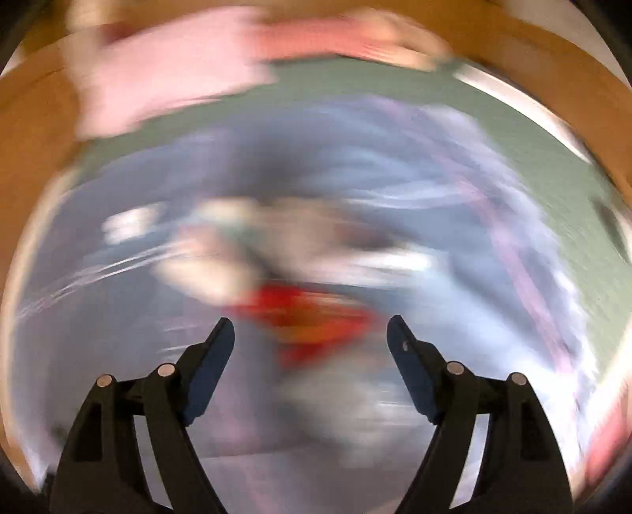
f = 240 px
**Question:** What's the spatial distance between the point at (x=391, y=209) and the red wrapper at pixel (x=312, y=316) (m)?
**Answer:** Around 0.145 m.

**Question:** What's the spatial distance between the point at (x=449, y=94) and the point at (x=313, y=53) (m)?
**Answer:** Around 0.420 m.

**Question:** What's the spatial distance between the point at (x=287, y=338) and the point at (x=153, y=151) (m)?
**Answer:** Around 0.428 m.

